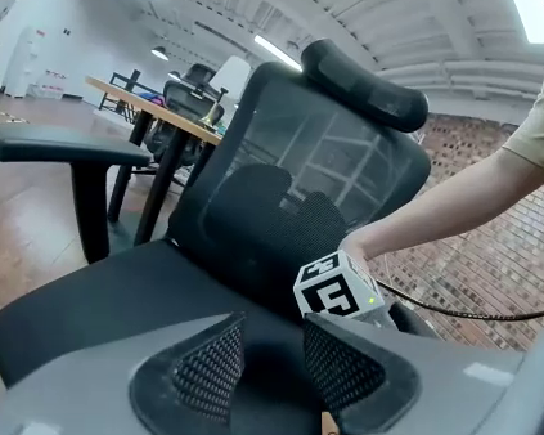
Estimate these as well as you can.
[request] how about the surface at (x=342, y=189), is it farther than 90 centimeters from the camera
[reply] No
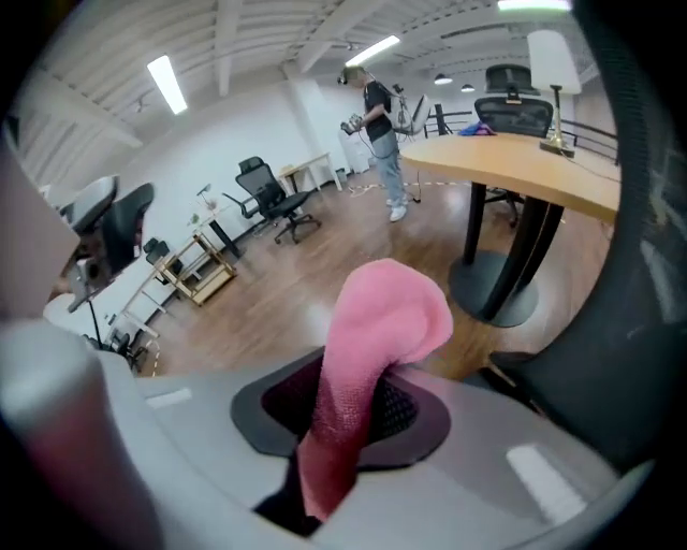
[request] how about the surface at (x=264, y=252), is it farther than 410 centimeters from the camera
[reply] No
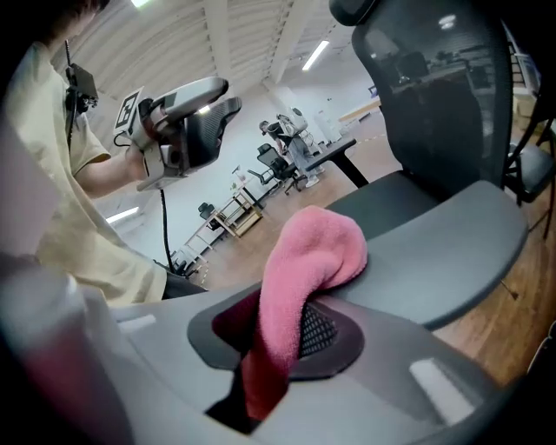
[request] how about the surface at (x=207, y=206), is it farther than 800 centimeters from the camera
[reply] No
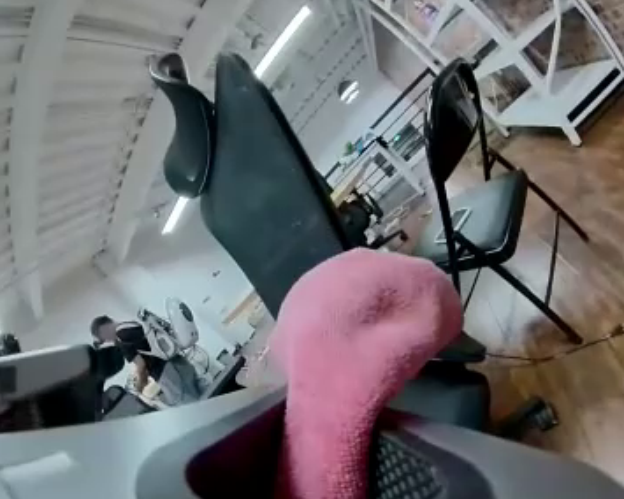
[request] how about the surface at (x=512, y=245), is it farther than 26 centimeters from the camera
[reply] Yes
